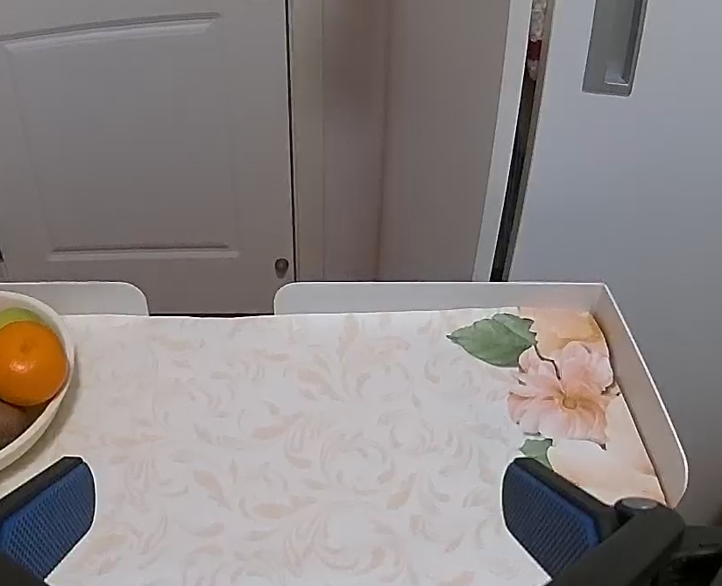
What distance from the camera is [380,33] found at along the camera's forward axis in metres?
1.220

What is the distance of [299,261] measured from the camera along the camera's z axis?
155.6cm

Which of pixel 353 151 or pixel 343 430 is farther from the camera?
pixel 353 151

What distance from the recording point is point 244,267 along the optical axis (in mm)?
1559

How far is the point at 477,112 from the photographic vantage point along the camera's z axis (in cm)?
56.8

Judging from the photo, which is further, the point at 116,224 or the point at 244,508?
the point at 116,224

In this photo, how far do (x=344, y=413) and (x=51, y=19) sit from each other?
1.120 meters

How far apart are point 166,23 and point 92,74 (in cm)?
19.9

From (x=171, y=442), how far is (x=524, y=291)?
0.297 metres

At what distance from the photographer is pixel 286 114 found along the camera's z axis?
131.6 centimetres

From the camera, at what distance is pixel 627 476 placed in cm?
41.2

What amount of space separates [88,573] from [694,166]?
23.06 inches

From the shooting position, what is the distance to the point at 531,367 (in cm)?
49.6

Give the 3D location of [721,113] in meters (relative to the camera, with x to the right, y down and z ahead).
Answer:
(0.327, -0.162, 0.509)

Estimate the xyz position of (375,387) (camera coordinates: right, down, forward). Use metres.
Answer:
(0.011, 0.068, 0.471)

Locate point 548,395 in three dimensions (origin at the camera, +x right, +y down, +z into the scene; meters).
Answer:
(0.141, 0.075, 0.473)

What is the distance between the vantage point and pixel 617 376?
484 mm

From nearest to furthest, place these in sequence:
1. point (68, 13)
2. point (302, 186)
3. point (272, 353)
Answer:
1. point (272, 353)
2. point (68, 13)
3. point (302, 186)

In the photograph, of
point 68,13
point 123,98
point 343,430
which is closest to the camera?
point 343,430

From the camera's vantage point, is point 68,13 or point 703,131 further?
point 68,13

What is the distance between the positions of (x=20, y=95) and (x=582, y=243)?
47.10 inches

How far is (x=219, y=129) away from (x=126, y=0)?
340 millimetres

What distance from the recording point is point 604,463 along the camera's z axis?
421mm
